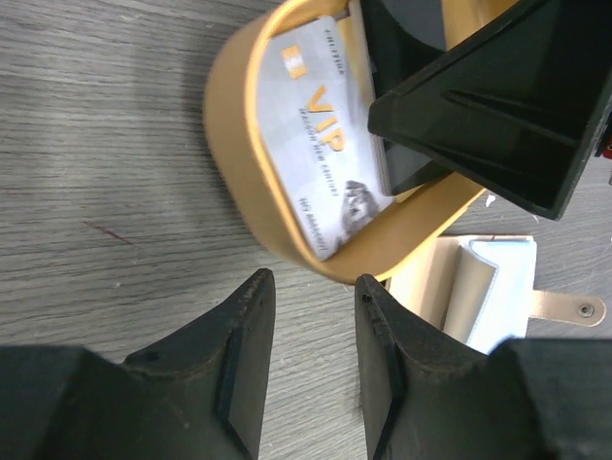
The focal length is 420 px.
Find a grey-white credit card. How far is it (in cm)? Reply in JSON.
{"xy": [312, 109], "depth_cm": 16.3}
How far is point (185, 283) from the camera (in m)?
0.157
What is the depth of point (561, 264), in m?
0.345
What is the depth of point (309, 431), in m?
0.204
